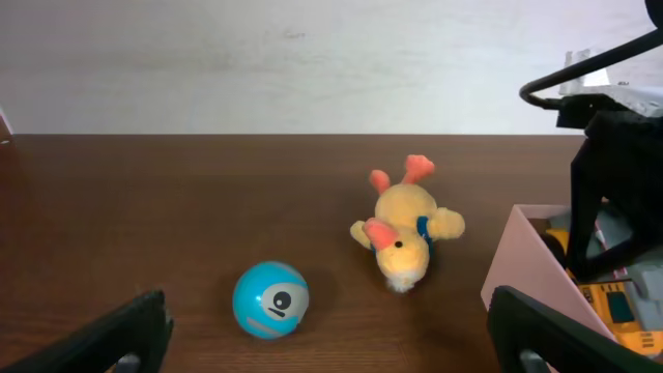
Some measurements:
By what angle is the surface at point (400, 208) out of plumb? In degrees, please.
Roughly 64 deg.

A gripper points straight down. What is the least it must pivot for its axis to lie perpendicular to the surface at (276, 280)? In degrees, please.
Roughly 14 deg.

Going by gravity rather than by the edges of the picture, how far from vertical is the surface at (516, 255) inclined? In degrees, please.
Roughly 1 deg.

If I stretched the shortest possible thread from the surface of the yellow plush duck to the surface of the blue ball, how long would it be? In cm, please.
Roughly 7cm.

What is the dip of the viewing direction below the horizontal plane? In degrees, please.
Roughly 32 deg.

